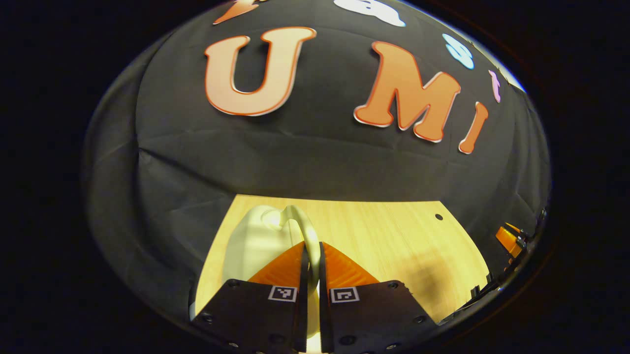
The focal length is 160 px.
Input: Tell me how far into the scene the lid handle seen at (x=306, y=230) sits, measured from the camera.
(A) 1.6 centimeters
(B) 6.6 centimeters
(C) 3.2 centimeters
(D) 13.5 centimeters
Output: (D) 13.5 centimeters
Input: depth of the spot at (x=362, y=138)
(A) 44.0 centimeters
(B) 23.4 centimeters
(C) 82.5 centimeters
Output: (A) 44.0 centimeters
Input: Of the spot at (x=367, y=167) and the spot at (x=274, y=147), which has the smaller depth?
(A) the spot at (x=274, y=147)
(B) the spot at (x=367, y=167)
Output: (A) the spot at (x=274, y=147)
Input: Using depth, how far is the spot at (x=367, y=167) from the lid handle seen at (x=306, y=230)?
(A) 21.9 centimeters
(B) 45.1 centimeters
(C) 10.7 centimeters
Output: (B) 45.1 centimeters
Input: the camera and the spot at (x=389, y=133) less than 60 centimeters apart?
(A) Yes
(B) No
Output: (A) Yes
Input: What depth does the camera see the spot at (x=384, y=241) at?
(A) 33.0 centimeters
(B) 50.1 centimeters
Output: (B) 50.1 centimeters
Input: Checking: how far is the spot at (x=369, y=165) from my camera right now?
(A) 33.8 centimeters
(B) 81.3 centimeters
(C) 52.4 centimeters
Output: (C) 52.4 centimeters
